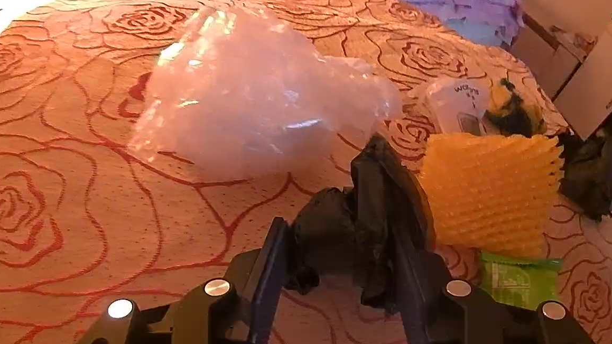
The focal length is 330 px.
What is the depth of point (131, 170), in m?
0.143
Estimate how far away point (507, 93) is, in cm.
24.2
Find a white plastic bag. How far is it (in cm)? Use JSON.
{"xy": [242, 98], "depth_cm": 12.4}
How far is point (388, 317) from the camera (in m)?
0.134
